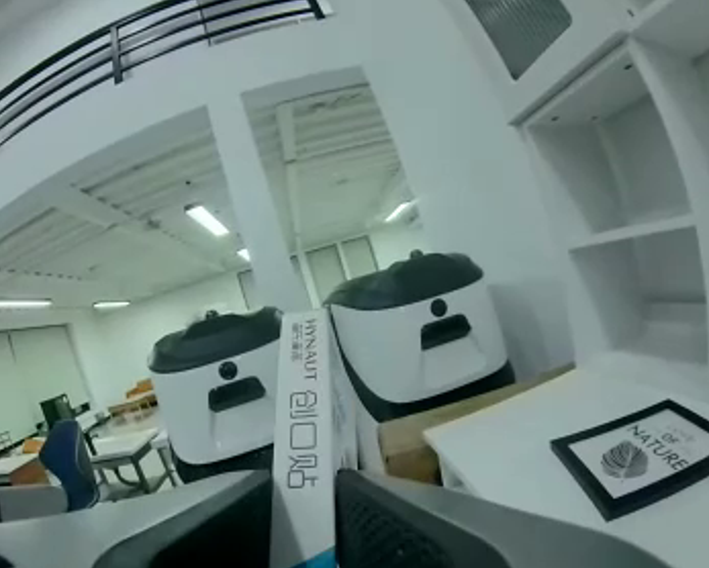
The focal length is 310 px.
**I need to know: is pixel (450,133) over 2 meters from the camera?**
No.

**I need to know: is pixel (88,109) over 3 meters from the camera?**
No.

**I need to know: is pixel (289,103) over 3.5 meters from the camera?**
No.

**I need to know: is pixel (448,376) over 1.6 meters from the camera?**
No.

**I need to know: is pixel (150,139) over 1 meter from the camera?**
Yes.

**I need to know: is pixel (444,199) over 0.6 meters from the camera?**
Yes.

